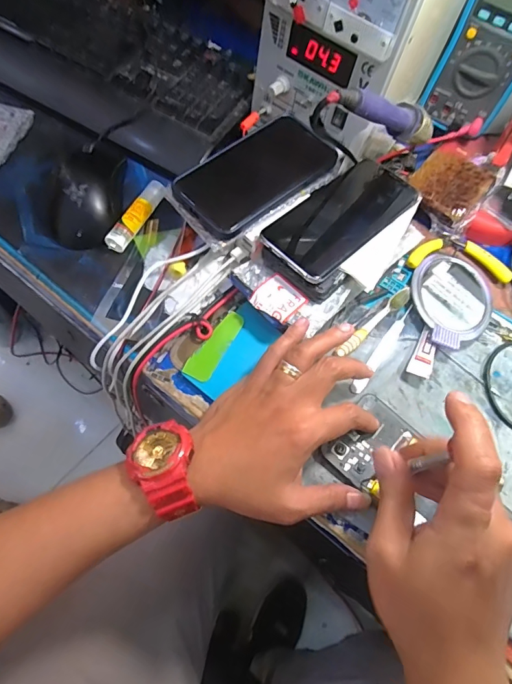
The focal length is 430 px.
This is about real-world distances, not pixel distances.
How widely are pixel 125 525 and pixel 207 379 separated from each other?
130 millimetres

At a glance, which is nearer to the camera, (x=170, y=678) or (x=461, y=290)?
(x=170, y=678)

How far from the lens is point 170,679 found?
464 mm

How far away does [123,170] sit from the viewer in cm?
45.2

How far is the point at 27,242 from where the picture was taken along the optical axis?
415 millimetres

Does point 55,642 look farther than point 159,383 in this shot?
Yes

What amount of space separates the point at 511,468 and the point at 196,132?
45.2 centimetres

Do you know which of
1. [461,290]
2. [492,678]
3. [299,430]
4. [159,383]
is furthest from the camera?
[461,290]

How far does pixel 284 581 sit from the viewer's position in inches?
38.70

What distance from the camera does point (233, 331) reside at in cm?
39.1

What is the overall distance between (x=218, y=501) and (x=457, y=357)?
0.847 ft

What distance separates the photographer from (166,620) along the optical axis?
478 millimetres

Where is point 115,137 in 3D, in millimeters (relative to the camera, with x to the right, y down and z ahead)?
(-154, -224, 468)

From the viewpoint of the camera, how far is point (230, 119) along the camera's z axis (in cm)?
47.8

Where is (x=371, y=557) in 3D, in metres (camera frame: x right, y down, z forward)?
(0.067, 0.126, 0.250)

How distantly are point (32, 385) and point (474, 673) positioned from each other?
1216 mm

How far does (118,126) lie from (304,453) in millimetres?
401

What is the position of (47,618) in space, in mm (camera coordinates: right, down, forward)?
(-221, 292, 452)

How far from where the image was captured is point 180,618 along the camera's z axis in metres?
0.490

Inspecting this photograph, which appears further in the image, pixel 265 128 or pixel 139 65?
pixel 139 65

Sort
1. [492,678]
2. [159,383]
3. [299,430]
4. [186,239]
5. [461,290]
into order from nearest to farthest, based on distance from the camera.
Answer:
[492,678] < [299,430] < [159,383] < [186,239] < [461,290]

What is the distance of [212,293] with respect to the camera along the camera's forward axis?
40.9 cm

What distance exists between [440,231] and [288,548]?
85.3 cm
